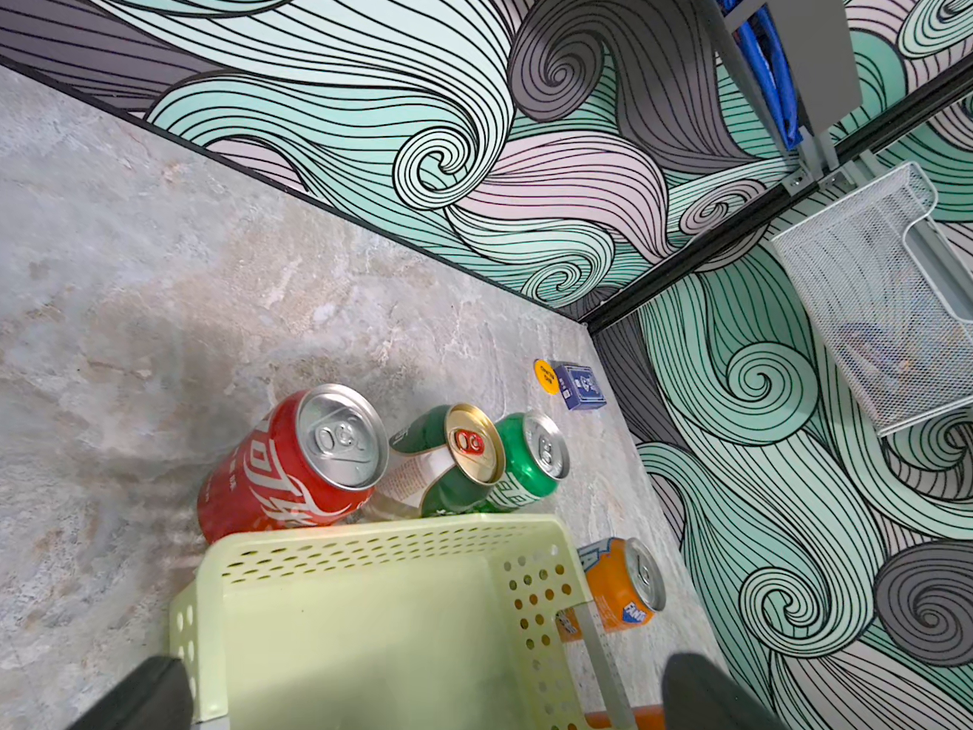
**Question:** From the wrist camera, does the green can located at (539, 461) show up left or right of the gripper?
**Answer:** Right

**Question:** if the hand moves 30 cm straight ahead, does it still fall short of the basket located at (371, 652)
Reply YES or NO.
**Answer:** NO

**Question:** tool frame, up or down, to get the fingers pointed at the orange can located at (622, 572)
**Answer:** Down

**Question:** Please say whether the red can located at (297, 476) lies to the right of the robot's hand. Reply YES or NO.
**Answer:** NO

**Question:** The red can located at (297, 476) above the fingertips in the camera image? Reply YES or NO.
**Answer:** YES

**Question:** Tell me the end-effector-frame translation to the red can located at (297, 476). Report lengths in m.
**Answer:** Left: 0.059 m, then down: 0.047 m, then forward: 0.128 m

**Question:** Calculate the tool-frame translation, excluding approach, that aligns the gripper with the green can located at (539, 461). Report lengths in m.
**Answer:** Right: 0.084 m, then down: 0.115 m

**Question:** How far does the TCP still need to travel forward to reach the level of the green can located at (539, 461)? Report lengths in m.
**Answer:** 0.243 m

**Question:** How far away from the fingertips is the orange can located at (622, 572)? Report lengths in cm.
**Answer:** 32.8 cm

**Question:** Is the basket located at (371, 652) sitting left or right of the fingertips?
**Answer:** Left

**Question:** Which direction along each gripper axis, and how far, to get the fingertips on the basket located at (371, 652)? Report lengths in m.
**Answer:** Left: 0.035 m, then down: 0.202 m, then forward: 0.161 m

